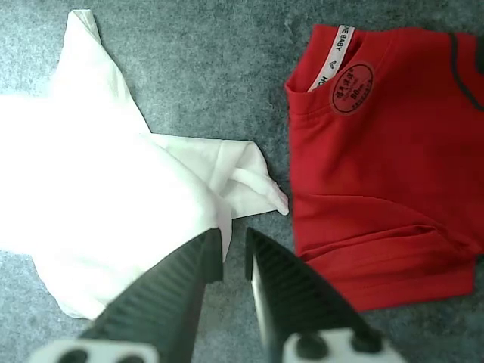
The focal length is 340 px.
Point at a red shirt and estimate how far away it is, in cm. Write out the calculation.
Pixel: (387, 138)
Endpoints: (384, 32), (384, 306)
Size in the image = 306 - 32 = 274 px
Real size ≈ 19.3 cm
Depth = focal length * real size / size in the image = 340 * 19.3 / 274 = 23.9 cm
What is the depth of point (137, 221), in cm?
22.2
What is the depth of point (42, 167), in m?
0.280
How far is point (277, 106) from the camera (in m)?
0.256
